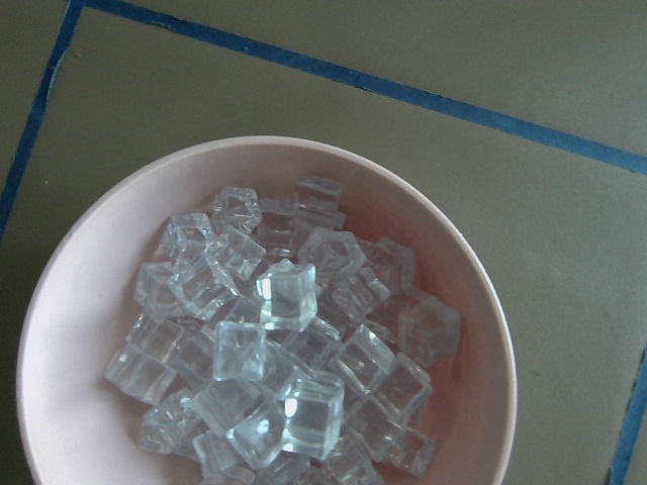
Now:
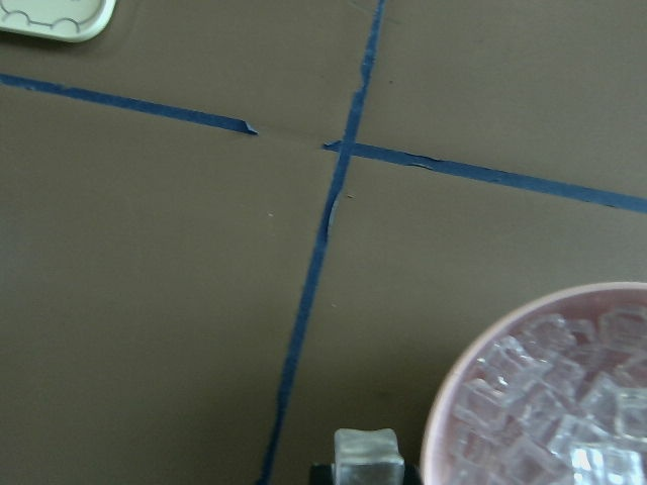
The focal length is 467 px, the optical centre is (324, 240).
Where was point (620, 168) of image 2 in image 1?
[374, 48]
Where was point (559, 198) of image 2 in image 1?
[307, 76]
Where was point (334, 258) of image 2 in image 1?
[51, 127]
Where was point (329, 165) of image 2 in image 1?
[56, 16]
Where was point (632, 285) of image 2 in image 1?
[281, 138]
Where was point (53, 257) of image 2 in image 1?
out of view
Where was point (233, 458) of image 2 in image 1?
out of view
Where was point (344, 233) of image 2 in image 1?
[66, 99]
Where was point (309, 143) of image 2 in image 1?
out of view
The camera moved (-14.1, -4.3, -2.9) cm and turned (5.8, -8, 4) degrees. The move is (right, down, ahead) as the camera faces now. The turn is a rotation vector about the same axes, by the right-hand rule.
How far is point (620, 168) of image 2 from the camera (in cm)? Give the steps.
In image 1: (374, 48)
Lens distortion: small
With the camera's turn undone = (374, 48) rotated by (-5.8, 8, -4) degrees = (426, 92)
Parallax in x = 426 - 620 = -194 px
Pixels from centre = 426 - 324 = 102 px
Depth = (focal length * move right - pixels from centre * move ahead) / parallax = (467 * (-14.1) - 102 * (-2.9)) / (-194) = (-6584.7 - (-295.8)) / (-194) = -6288.9 / (-194) = 32.4 cm
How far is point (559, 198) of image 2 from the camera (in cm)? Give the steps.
In image 1: (307, 76)
Lens distortion: small
With the camera's turn undone = (307, 76) rotated by (-5.8, 8, -4) degrees = (362, 126)
Parallax in x = 362 - 559 = -197 px
Pixels from centre = 362 - 324 = 38 px
Depth = (focal length * move right - pixels from centre * move ahead) / parallax = (467 * (-14.1) - 38 * (-2.9)) / (-197) = (-6584.7 - (-110.2)) / (-197) = -6474.5 / (-197) = 32.9 cm
